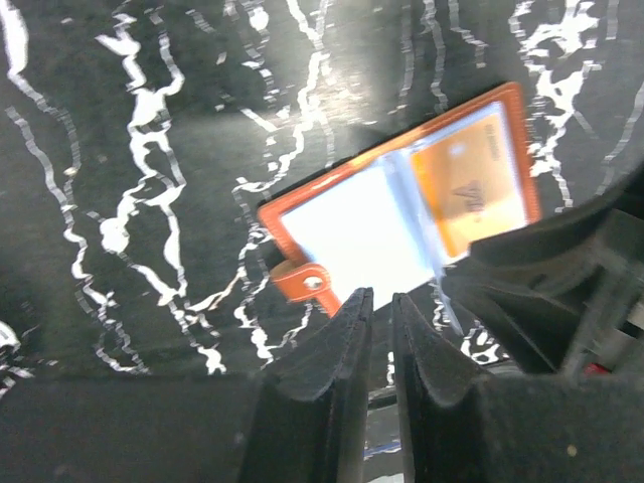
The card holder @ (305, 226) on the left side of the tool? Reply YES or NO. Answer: YES
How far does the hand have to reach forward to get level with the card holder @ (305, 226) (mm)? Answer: 86 mm
